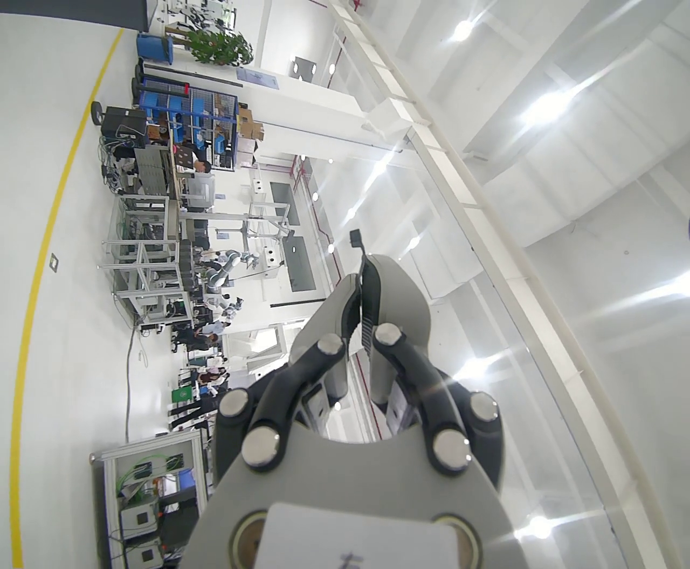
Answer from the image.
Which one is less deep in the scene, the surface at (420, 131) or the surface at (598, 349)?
The surface at (598, 349).
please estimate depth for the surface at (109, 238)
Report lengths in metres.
Around 2.94 meters.
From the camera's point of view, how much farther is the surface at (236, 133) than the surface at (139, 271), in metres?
Around 1.98 meters.
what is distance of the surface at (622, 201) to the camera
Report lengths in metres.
Around 2.59 meters.
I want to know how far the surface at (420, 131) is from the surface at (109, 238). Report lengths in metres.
Around 4.55 meters.
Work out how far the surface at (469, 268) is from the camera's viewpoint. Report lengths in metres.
Around 3.51 meters.
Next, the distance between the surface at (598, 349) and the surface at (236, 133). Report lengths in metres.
Around 6.64 meters.
